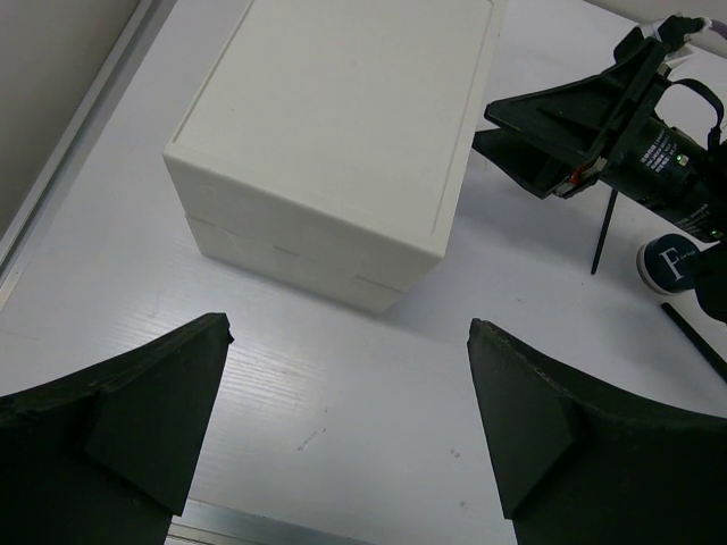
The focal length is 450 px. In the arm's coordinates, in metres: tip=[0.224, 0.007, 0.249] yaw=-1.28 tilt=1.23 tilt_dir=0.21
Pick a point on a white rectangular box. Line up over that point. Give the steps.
White rectangular box: at (316, 153)
Going straight down, the gripper lands at: (295, 389)
Offset right in the picture: about -0.006 m (measured in the arm's xy plane; from this camera angle, the point appears right of the landing spot)
Offset up in the picture: about 0.119 m
Picture right, in the arm's axes = (cos(yaw), sin(yaw)) = (cos(-1.28), sin(-1.28)) = (0.287, -0.958)
Picture up, in the arm's axes = (-sin(yaw), cos(yaw)) = (0.958, 0.287)
Move = offset right * picture right + offset up * picture up = -0.006 * (0.287, -0.958) + 0.119 * (0.958, 0.287) = (0.112, 0.040) m
New position = tip + move = (0.224, 0.007) + (0.112, 0.040) = (0.336, 0.047) m
Length of the move = sqrt(0.112^2 + 0.040^2) = 0.119 m
Lined up already (within 0.02 m)? 0.119 >= 0.02, so no
